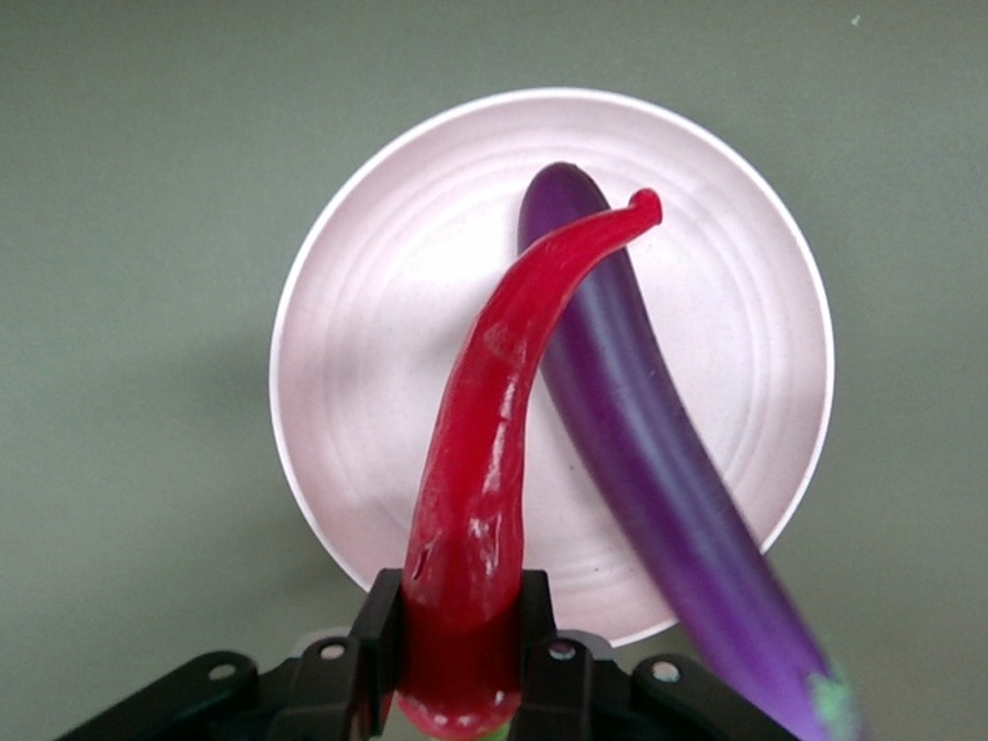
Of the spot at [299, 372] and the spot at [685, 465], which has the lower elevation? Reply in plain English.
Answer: The spot at [299, 372] is lower.
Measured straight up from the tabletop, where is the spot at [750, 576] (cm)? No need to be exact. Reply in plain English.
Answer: Its height is 6 centimeters.
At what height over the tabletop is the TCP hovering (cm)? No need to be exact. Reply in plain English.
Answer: I'd estimate 7 centimeters.
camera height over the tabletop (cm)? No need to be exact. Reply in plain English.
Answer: It's 22 centimeters up.
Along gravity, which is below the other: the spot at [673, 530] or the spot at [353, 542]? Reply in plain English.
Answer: It's the spot at [353, 542].
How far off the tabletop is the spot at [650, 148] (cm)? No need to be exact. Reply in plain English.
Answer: Its height is 2 centimeters.
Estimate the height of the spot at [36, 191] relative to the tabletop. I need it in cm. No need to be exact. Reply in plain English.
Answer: It's 0 centimeters up.
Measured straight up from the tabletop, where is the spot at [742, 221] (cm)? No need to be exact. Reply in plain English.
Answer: Its height is 2 centimeters.
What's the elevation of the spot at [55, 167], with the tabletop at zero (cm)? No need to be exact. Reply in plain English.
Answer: Its height is 0 centimeters.
